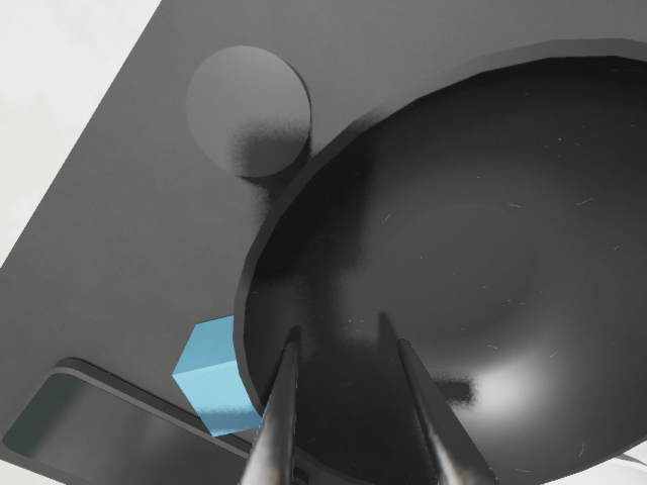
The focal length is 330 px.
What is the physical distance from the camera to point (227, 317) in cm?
14.2

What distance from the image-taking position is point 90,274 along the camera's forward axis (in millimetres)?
133

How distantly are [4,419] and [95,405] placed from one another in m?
0.06

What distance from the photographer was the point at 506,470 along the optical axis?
0.14 meters

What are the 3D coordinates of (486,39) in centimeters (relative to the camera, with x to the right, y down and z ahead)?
(4.9, -6.1, 10.1)

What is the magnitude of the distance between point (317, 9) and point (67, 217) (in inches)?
4.41

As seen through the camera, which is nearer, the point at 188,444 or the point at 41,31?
the point at 41,31

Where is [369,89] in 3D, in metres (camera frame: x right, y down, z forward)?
(0.015, -0.049, 0.107)

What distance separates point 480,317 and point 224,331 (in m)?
0.11

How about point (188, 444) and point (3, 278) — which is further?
point (188, 444)

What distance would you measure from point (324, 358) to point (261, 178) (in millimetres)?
75

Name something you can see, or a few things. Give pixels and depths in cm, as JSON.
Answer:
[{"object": "phone", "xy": [120, 433], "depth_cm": 16.3}, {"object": "block", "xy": [215, 379], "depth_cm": 11.9}, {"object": "cylinder", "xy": [249, 111], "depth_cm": 7.9}, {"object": "bowl", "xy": [466, 270], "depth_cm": 13.3}]

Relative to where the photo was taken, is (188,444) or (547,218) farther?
(188,444)

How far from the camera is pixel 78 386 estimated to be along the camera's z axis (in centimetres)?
14.9

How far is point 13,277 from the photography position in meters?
0.13

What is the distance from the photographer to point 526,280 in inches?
5.33

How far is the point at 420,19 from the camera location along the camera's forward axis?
9.9cm

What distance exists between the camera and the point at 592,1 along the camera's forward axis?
9.8cm
